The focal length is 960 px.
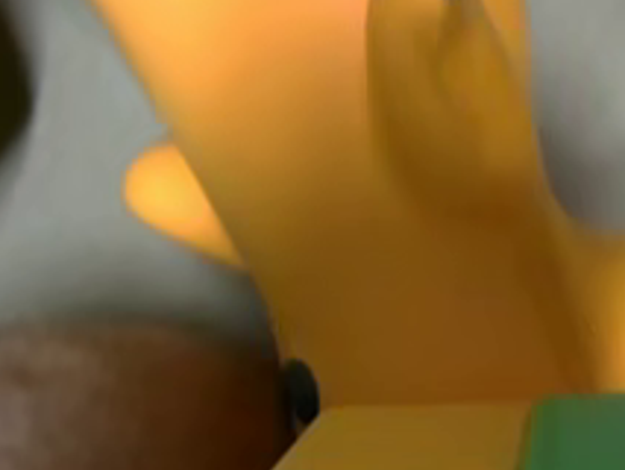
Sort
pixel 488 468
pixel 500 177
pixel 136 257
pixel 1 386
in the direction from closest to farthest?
1. pixel 488 468
2. pixel 500 177
3. pixel 1 386
4. pixel 136 257

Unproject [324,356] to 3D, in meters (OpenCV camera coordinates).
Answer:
(0.002, 0.017, 0.133)

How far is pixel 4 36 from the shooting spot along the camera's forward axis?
0.639 feet

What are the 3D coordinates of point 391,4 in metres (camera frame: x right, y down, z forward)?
(0.009, -0.026, 0.109)

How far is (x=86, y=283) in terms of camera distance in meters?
0.200

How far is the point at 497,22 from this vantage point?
120mm

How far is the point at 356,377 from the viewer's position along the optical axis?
0.131 meters

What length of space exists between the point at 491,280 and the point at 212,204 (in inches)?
1.61

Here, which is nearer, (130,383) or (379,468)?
(379,468)

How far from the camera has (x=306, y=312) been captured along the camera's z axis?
13.3 centimetres

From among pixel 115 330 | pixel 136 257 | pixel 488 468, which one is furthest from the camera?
pixel 136 257

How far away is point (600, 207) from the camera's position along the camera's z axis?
0.595ft

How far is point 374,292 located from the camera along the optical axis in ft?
0.416

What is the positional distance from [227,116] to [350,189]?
0.062 feet

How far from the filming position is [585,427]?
0.300ft

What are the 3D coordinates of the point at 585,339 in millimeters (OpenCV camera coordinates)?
(37, 14, 126)

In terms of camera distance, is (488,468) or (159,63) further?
(159,63)

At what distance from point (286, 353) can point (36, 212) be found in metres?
0.080

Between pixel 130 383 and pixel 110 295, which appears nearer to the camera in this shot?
pixel 130 383

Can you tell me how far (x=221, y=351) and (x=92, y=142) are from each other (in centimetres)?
5.4

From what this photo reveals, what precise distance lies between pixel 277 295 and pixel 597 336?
1.75 inches

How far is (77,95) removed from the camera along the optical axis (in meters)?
0.194

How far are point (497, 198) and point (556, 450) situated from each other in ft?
0.128
